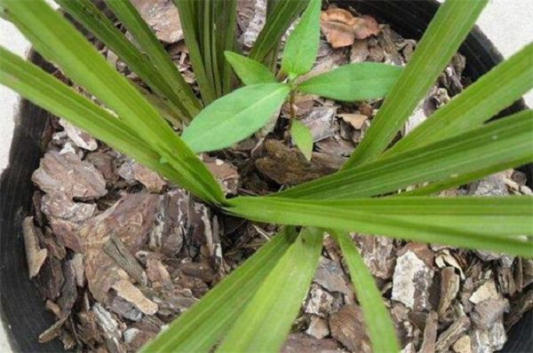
1. How much is the width of the dark wood fragment at (124,259) in centimetres?
0.9 centimeters
2. Of the brown bark piece at (124,230) and the green leaf at (234,116), which lies nearer to the camera?
the green leaf
3. Estimate the brown bark piece at (124,230)'s real width, not how big it looks in the image. Report lengths in centimetres.
3.2 centimeters
4. Give me the width of the green leaf at (234,116), please. Report lengths in centimetres.
2.1 centimeters
5. wondering how long the dark wood fragment at (124,259) is
Report lengths in centimetres.
3.2 centimeters
6. From end to end, how long is the green leaf at (234,116) in centimetres?
5.4 centimeters
